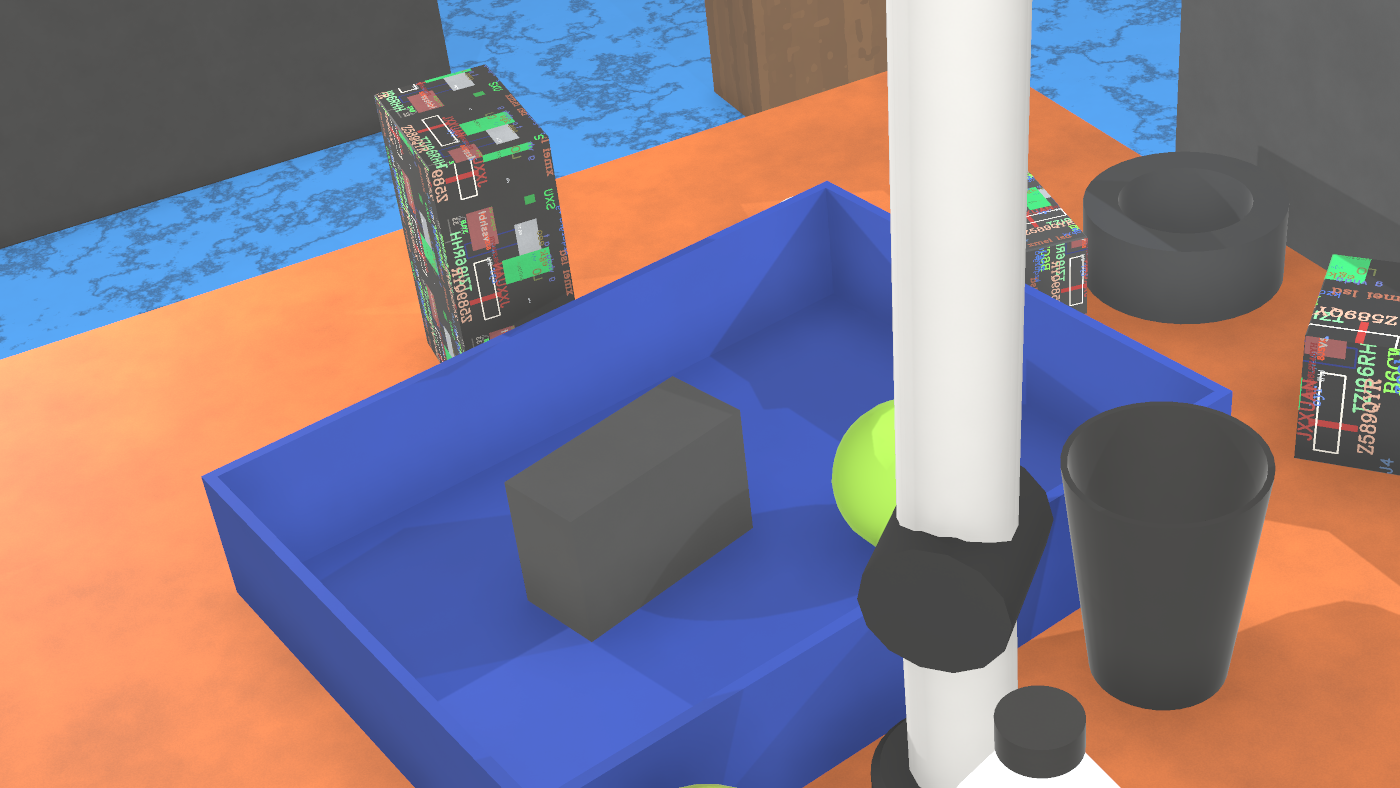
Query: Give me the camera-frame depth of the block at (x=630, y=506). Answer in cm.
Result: 92.5 centimeters.
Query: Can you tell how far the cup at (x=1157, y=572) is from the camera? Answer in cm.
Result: 81.3 centimeters.
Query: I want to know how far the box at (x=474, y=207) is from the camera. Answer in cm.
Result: 102.6 centimeters.
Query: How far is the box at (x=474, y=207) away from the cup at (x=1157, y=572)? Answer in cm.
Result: 41.2 centimeters.
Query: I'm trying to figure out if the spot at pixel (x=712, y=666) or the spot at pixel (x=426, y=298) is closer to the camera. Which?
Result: The spot at pixel (x=712, y=666).
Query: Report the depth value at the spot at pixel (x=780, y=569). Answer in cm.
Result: 97.1 centimeters.
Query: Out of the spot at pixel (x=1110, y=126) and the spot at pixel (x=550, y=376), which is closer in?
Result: The spot at pixel (x=550, y=376).
